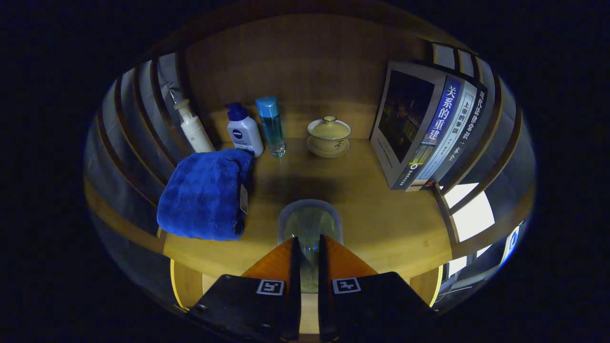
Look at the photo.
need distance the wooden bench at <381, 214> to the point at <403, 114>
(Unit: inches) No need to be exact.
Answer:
7 in
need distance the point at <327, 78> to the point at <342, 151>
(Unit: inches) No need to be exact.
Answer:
6 in
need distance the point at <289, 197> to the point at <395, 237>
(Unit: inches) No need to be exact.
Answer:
7 in
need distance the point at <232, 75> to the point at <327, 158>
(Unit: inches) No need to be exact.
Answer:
10 in
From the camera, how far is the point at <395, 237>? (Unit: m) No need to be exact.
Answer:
0.18 m
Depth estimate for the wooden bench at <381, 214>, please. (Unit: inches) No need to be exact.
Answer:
8 in
